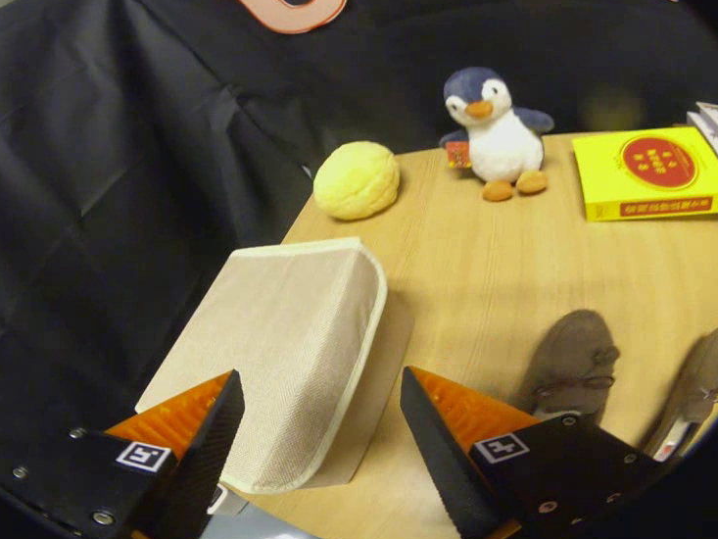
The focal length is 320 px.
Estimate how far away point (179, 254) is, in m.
0.88
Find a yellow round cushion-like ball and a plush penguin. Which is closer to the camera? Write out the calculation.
Yellow round cushion-like ball: at (357, 179), depth ~ 54.1 cm
Plush penguin: at (496, 135), depth ~ 40.8 cm
Depths: 40.8 < 54.1
Closer to the camera: plush penguin
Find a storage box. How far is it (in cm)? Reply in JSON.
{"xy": [281, 348], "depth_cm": 25.2}
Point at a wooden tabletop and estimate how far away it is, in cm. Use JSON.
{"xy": [496, 270], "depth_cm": 38.6}
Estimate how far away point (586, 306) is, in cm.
27.4
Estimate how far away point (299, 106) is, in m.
0.92
